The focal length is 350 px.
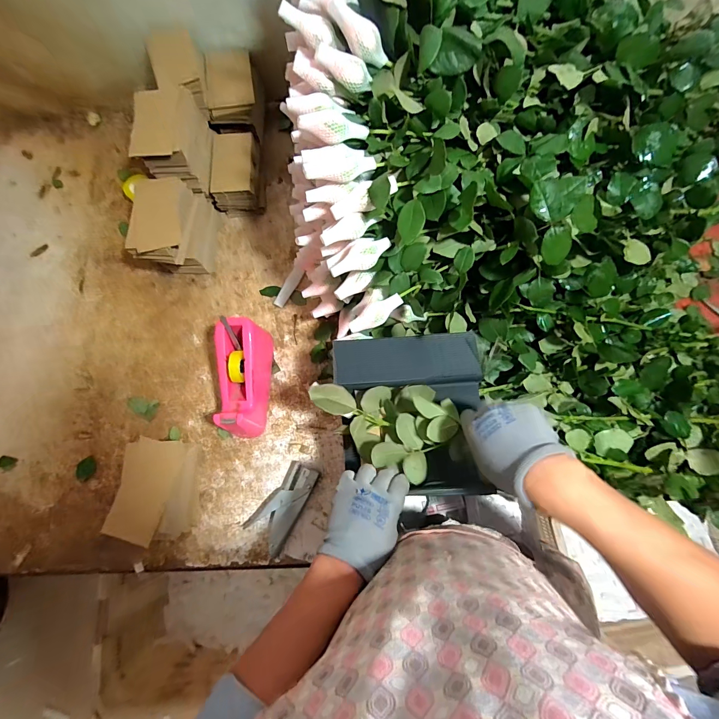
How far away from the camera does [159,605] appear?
1.111 meters

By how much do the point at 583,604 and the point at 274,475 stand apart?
1.612ft

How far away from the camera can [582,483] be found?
0.318m

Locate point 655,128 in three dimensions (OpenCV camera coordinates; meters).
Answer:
(0.352, -0.274, 0.413)

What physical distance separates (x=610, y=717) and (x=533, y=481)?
6.87 inches

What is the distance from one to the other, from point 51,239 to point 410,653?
1002mm

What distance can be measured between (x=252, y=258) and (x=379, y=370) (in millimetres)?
412

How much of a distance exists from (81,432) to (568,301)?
918 mm

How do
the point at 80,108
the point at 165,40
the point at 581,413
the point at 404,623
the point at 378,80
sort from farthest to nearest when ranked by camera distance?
the point at 80,108, the point at 165,40, the point at 581,413, the point at 378,80, the point at 404,623

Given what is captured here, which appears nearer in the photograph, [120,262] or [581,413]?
[581,413]

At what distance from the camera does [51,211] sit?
2.552 ft

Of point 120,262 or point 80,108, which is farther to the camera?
point 80,108

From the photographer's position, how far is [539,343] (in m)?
0.595

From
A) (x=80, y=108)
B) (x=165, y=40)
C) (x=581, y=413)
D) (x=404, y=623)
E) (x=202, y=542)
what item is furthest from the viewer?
(x=80, y=108)

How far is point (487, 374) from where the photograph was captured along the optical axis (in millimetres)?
569

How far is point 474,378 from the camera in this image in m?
0.506

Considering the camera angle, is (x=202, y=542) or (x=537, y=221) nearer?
(x=537, y=221)

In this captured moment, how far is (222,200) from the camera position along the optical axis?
0.706 meters

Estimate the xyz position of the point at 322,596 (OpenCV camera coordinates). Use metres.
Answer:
(-0.039, 0.252, 0.370)

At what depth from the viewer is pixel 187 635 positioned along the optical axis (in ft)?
3.744

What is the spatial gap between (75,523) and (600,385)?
0.893m

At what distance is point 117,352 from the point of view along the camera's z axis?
0.684 metres

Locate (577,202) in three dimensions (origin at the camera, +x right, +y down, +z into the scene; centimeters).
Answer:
(24.7, -17.8, 39.4)
